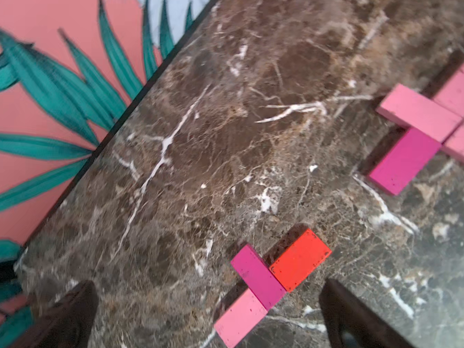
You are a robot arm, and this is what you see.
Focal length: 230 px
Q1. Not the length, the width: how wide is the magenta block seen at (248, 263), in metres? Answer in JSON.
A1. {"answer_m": 0.029}

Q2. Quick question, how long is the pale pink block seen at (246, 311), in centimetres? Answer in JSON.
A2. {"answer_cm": 6.0}

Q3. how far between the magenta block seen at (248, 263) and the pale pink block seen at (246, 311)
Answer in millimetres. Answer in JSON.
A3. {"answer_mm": 47}

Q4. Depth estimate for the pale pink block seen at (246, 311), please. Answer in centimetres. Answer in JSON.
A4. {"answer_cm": 25.6}

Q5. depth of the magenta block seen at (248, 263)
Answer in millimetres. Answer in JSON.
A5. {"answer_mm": 263}

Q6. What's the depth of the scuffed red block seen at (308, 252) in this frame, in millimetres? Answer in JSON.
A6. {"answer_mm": 243}

